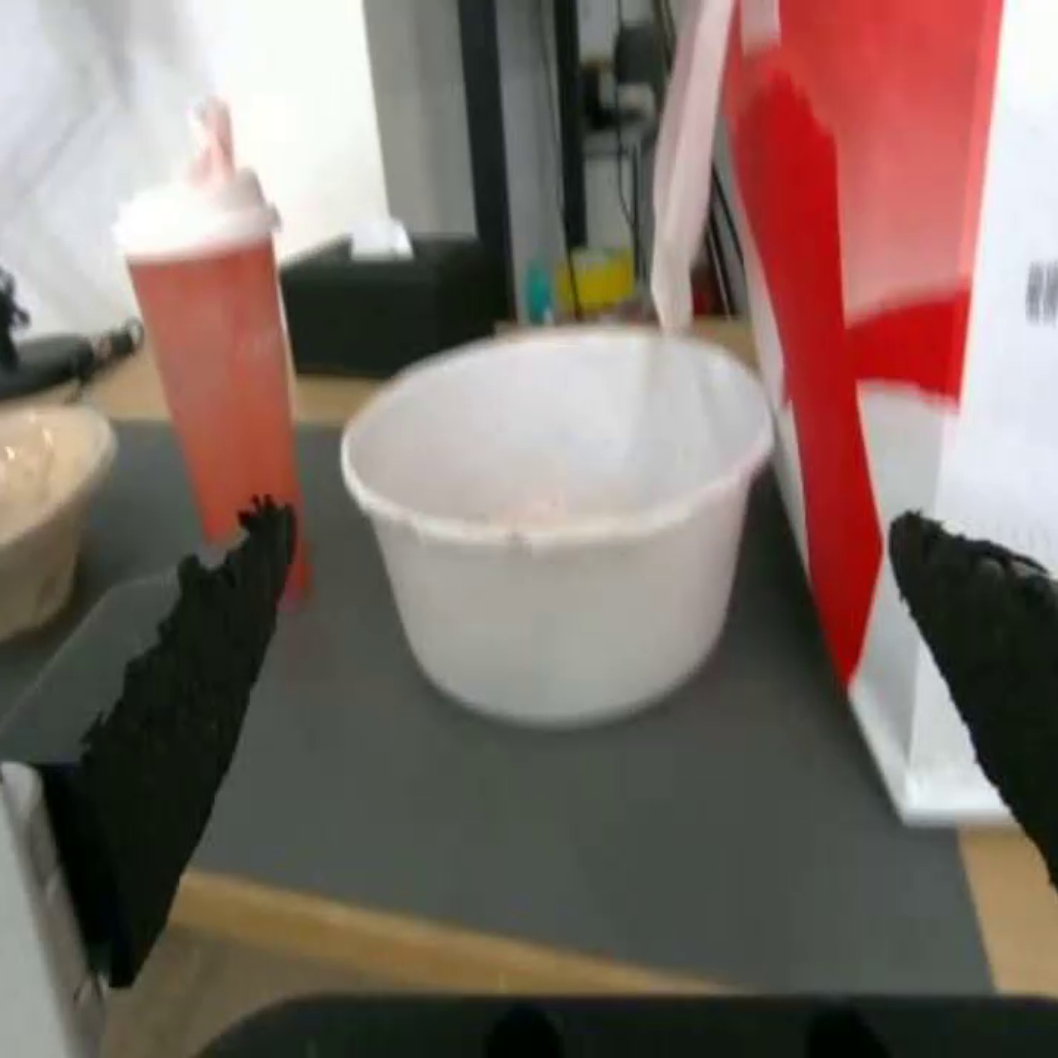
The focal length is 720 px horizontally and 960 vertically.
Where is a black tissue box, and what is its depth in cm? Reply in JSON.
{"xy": [363, 318], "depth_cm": 75.9}
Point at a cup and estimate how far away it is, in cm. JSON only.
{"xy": [196, 237], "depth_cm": 37.2}
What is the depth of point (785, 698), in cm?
36.1
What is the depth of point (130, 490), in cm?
62.2
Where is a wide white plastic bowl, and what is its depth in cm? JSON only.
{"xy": [548, 479], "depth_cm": 51.2}
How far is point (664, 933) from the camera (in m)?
0.274
